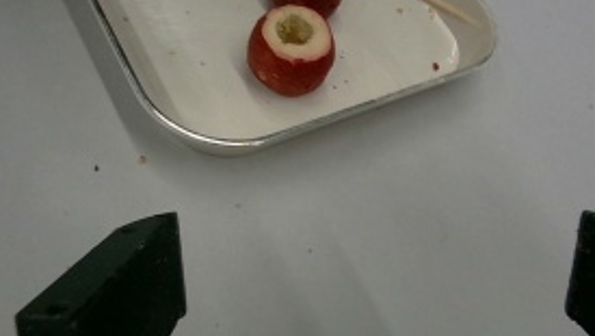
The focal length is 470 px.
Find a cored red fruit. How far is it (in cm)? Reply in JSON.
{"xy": [291, 44], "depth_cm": 16.4}
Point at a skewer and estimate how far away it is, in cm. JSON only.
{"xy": [453, 9], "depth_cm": 21.2}
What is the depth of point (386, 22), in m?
0.205
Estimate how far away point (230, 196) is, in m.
0.153
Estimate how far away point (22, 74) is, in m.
0.151
